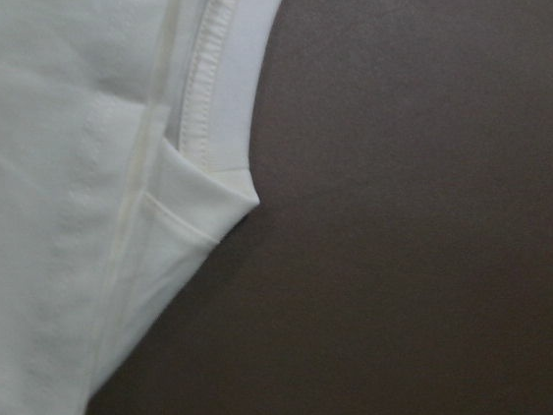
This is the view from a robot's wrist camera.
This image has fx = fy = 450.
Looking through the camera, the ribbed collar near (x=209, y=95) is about 18.4 cm away.
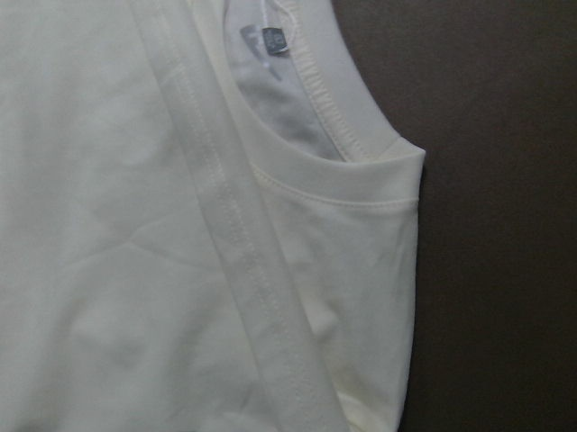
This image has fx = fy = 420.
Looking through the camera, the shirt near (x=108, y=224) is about 24.2 cm away.
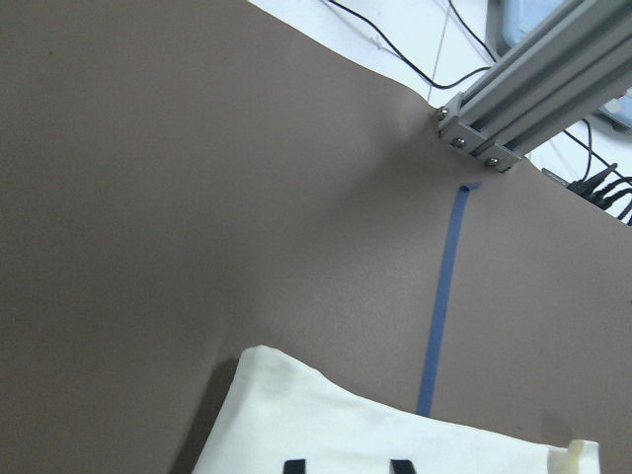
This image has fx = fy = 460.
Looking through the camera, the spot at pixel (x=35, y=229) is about 22.1 cm away.
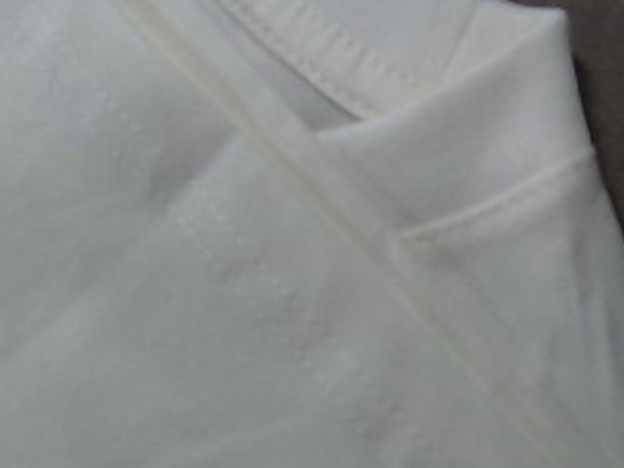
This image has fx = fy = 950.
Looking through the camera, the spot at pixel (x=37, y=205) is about 17.8 cm away.
